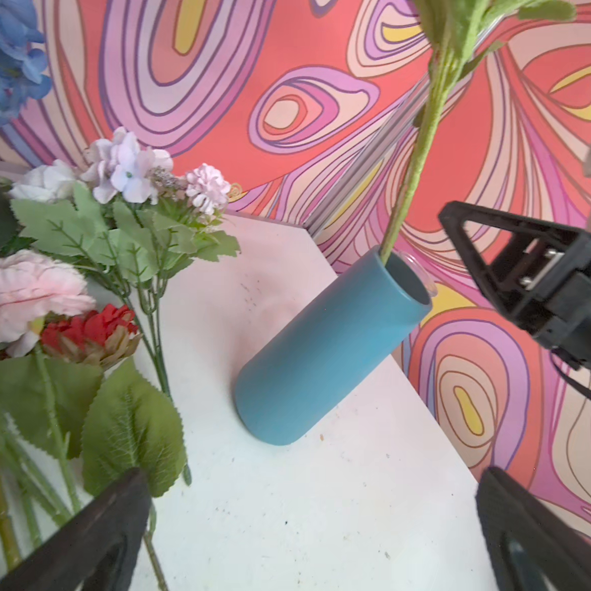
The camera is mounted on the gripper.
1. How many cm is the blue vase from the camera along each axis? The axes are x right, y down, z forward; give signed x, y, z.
(4.0, 1.6, 27.8)
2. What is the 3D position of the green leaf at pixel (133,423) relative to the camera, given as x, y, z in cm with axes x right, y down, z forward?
(-12.7, 8.5, 23.8)
